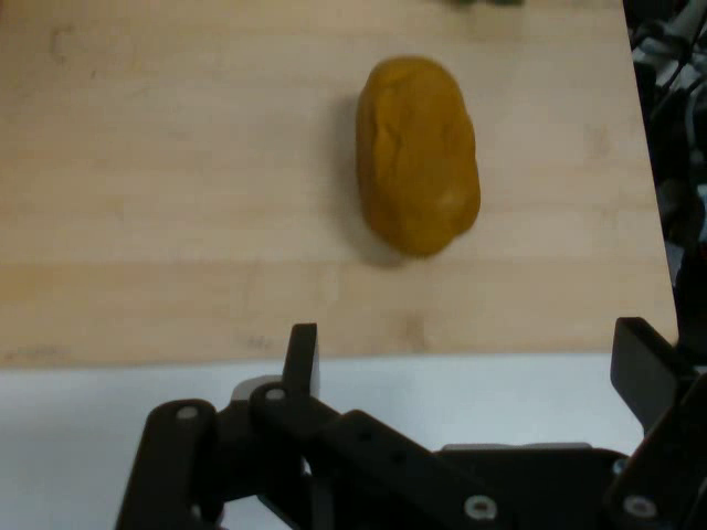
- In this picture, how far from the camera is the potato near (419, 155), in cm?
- Roughly 28 centimetres.
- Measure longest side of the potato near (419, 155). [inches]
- Around 3 inches long.
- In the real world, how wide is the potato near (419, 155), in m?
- It's about 0.05 metres across.
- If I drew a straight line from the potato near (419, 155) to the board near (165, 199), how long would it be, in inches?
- 5 inches or so.
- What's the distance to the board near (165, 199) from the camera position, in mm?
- Close to 314 millimetres.
